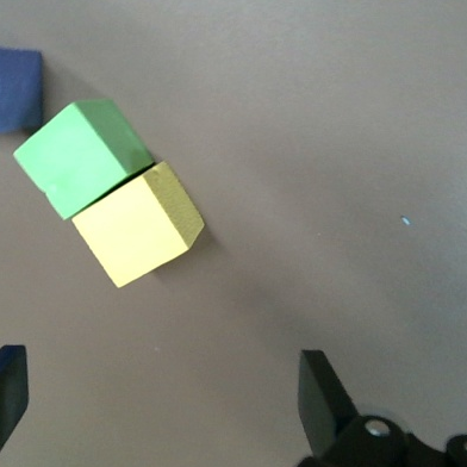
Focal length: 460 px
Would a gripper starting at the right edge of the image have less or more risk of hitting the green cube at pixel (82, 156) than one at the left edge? Less
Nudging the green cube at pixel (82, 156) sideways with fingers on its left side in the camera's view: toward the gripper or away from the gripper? Toward the gripper
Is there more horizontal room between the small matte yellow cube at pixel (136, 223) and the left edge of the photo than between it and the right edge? No
